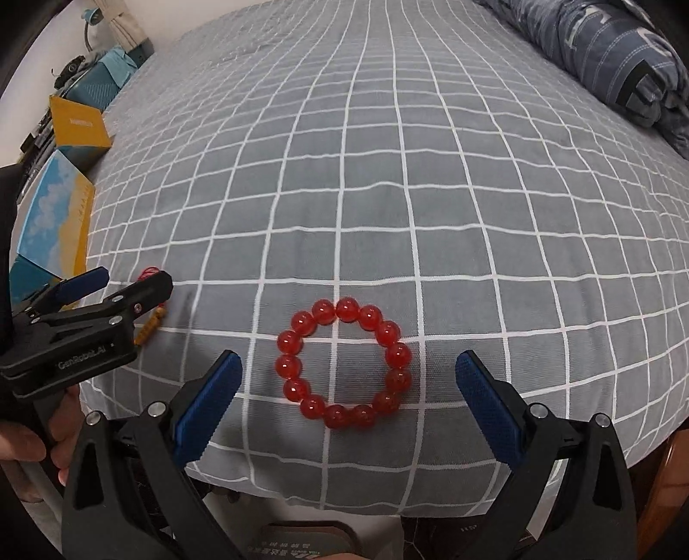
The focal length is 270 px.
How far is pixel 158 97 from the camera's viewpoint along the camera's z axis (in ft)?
1.300

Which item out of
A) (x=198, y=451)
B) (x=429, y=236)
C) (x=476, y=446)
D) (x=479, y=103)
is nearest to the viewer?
(x=198, y=451)

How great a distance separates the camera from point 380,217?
0.560ft

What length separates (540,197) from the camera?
0.536ft

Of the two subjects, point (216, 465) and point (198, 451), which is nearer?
point (198, 451)

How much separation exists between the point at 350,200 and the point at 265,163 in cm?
8.9

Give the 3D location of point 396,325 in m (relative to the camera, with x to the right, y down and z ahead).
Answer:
(0.024, 0.024, 0.138)

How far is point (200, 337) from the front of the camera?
15.0cm

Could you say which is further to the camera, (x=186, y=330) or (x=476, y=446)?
(x=186, y=330)

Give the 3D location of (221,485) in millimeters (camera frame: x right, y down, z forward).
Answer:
(-83, 130, 116)

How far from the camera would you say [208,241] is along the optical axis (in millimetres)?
179

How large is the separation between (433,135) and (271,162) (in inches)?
5.55

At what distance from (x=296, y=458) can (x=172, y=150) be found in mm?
346

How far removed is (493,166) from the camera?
0.178 m

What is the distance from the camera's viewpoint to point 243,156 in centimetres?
21.1

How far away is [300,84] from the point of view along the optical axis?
0.264 m

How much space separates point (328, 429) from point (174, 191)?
250 millimetres
